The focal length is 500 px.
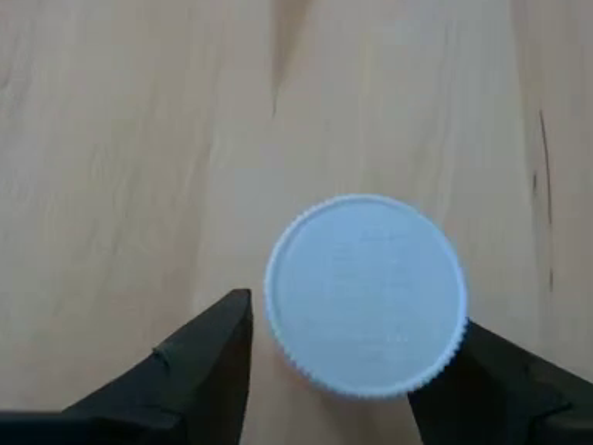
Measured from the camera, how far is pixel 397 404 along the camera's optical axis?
0.404 ft

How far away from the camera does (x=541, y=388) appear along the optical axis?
6.6 cm

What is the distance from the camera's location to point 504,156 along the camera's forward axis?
14.9 centimetres

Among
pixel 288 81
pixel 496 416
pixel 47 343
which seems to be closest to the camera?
pixel 496 416

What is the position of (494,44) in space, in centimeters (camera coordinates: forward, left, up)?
(16.2, -6.4, 5.7)

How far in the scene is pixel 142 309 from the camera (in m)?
0.131

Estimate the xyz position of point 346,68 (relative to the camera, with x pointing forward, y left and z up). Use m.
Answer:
(0.155, -0.015, 0.047)

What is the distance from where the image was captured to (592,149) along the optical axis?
0.498 ft

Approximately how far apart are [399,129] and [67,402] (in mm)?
116

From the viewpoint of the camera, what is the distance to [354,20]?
16.1 centimetres

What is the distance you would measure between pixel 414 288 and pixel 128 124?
0.109m

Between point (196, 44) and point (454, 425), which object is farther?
point (196, 44)

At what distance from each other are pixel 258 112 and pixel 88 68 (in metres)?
0.053

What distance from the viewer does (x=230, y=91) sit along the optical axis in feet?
0.491

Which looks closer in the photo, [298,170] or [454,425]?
[454,425]

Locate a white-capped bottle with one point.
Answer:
[366,295]

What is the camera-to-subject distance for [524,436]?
62 mm
